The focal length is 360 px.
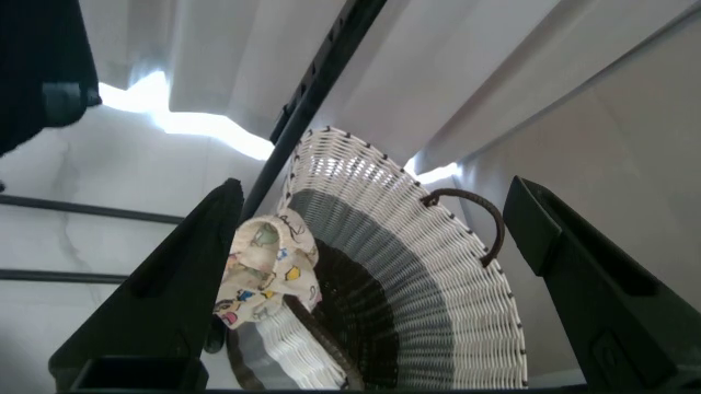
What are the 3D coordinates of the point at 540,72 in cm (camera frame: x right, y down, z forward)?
(51.6, -33.0, 93.1)

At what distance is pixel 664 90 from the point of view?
862mm

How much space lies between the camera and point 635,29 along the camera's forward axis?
0.840 metres

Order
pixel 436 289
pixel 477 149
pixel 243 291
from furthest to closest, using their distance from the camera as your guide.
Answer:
pixel 477 149 > pixel 436 289 > pixel 243 291

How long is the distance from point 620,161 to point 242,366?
3.409 feet

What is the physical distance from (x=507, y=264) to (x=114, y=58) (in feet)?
3.921

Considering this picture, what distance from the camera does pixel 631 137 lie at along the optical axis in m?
0.909

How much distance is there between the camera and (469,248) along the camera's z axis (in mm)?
555

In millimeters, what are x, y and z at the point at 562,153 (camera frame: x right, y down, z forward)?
(642, -128, 1043)

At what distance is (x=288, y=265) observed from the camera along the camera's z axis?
0.322 metres

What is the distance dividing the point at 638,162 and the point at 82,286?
1287 millimetres

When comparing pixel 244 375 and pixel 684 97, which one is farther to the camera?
pixel 684 97

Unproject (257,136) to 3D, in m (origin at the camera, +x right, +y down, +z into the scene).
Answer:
(-0.243, -0.165, 0.965)

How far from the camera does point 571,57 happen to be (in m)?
0.893

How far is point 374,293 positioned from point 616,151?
0.760 meters

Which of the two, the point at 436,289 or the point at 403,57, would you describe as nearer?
the point at 436,289

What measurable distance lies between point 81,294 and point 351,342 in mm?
551

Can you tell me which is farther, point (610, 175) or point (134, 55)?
point (610, 175)

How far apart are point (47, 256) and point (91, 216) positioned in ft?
0.335

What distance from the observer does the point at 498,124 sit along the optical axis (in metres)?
1.111

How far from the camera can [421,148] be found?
108.7cm

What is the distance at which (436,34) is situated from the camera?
2.493 ft

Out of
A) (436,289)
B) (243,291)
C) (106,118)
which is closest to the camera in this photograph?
(243,291)
